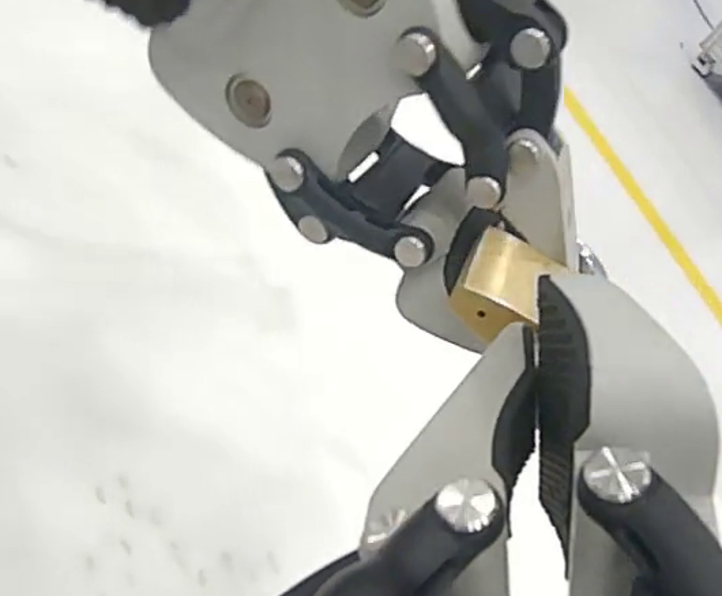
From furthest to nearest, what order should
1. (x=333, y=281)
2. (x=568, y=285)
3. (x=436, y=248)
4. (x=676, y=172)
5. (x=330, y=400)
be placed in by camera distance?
(x=676, y=172) → (x=333, y=281) → (x=330, y=400) → (x=436, y=248) → (x=568, y=285)

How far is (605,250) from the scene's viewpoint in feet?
5.947

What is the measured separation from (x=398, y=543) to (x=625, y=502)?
2.9 cm

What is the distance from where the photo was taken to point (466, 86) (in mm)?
134

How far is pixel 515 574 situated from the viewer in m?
0.341

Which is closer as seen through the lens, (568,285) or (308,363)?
(568,285)

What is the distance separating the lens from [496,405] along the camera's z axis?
10.3 centimetres

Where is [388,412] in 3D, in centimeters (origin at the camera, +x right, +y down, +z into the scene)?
(1.7, 6.2, 36.9)

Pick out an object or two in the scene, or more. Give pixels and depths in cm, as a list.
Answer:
- padlock (501,282): 14.7 cm

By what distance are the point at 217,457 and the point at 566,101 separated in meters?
2.171

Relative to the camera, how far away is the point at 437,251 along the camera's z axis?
6.32 inches

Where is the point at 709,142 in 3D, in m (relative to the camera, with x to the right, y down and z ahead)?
(1.495, -0.691, 2.596)

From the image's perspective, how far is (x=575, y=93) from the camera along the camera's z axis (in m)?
2.268

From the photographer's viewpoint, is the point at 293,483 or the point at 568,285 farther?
the point at 293,483

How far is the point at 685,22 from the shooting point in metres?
3.304

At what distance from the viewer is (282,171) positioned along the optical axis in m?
0.161

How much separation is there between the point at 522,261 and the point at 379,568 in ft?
0.303

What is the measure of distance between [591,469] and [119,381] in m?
0.280
